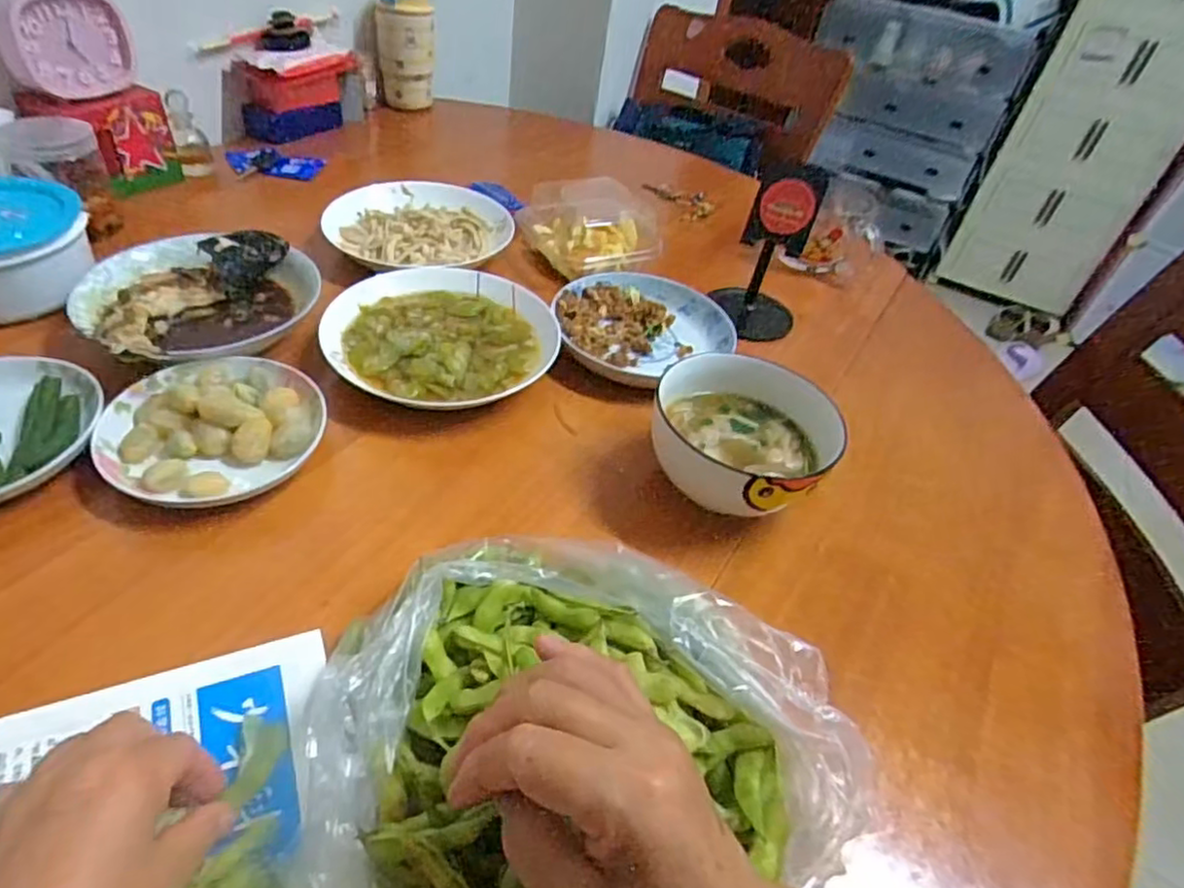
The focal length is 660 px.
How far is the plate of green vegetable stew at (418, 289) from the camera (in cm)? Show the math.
Opposite edges: (317, 336), (561, 336)
Physical size ≈ 22.3 cm
Size in the image = 561 − 317 = 244 px
Depth = focal length × physical size / size in the image = 660 × 22.3 / 244 = 60.3 cm
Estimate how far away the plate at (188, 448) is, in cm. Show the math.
Opposite edges: (90, 451), (329, 417)
Physical size ≈ 18.0 cm
Size in the image = √((329 − 90)² + (451 − 417)²) = 241 px
Depth = focal length × physical size / size in the image = 660 × 18.0 / 241 = 49.3 cm
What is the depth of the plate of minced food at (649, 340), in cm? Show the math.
Opposite edges: (560, 330), (736, 331)
Physical size ≈ 17.2 cm
Size in the image = √((736 − 560)² + (331 − 330)²) = 176 px
Depth = focal length × physical size / size in the image = 660 × 17.2 / 176 = 64.5 cm
